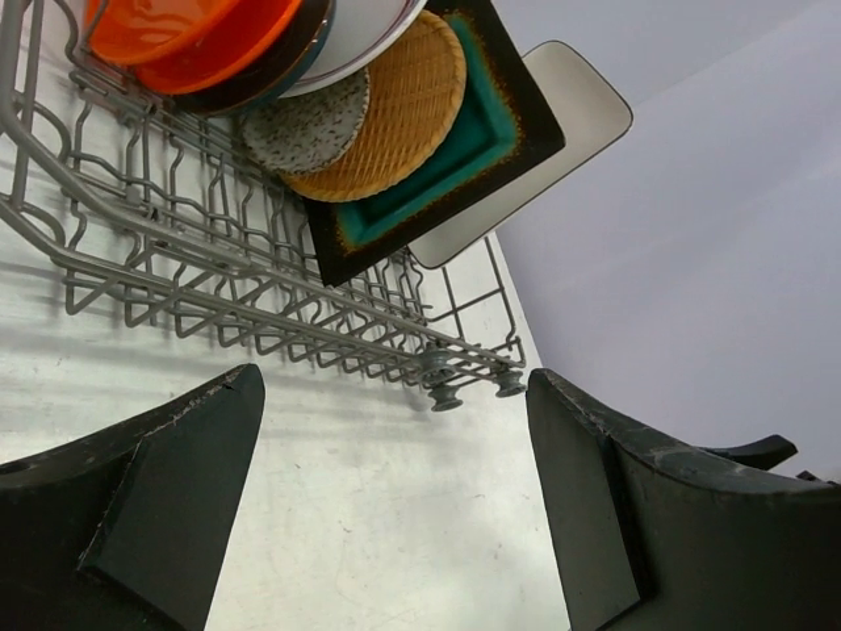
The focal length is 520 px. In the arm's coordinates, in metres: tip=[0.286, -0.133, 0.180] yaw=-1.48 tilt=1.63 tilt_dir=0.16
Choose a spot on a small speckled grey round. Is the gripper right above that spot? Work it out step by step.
Small speckled grey round: at (298, 134)
Spot straight below the gripper: (86, 518)
Offset right in the image ≈ 0.001 m
Offset up in the image ≈ 0.281 m
Image right, in the arm's axes = (cos(yaw), sin(yaw)) = (cos(-1.48), sin(-1.48)) = (0.091, -0.996)
Image up, in the arm's axes = (-sin(yaw), cos(yaw)) = (0.996, 0.091)
Move = offset right * image right + offset up * image up = 0.001 * (0.091, -0.996) + 0.281 * (0.996, 0.091) = (0.280, 0.025) m
Target = tip + move = (0.286, -0.133) + (0.280, 0.025) = (0.566, -0.108) m
Distance to move = sqrt(0.280^2 + 0.025^2) = 0.281 m
Lined up (within 0.02 m)? 0.281 >= 0.02, so no
